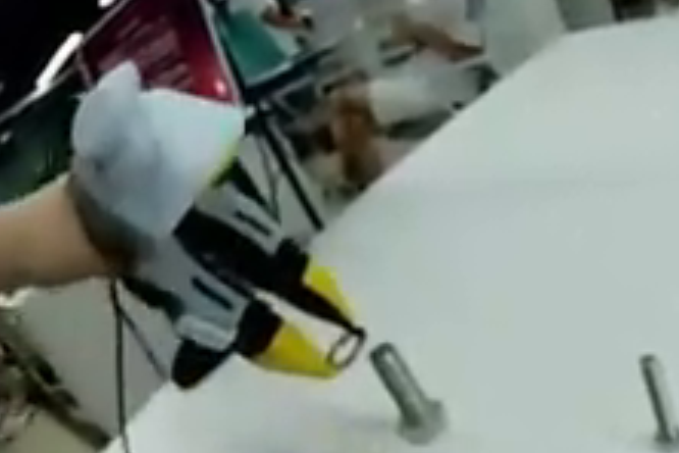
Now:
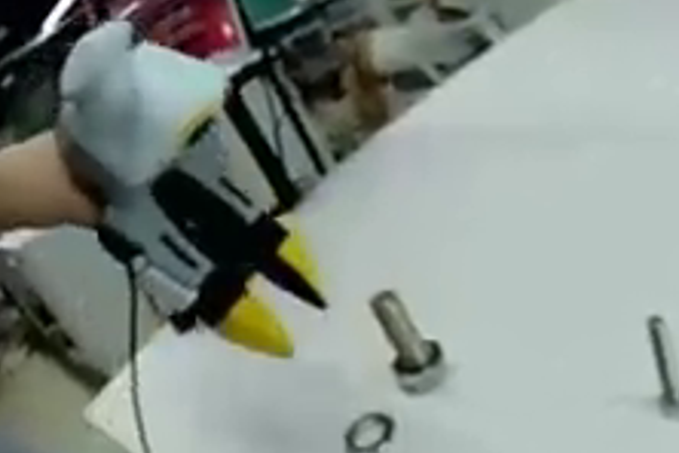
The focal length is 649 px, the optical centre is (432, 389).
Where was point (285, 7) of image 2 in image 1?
[276, 62]
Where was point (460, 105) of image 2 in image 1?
[452, 154]
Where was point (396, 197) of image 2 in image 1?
[391, 249]
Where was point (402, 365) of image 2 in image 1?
[402, 417]
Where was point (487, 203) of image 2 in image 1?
[481, 252]
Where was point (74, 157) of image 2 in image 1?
[88, 209]
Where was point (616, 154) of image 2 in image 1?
[605, 197]
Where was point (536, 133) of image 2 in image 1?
[527, 180]
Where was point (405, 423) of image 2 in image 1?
out of view
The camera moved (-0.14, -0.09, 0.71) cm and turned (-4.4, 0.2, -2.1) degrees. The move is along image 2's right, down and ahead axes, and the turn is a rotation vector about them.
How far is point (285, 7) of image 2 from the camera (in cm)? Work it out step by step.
Match in image 1: (276, 62)
Lens distortion: too large to triangulate
Estimated depth ≈ 184.4 cm
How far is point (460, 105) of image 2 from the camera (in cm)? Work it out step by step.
Match in image 1: (452, 154)
Lens distortion: too large to triangulate
Estimated depth ≈ 80.9 cm
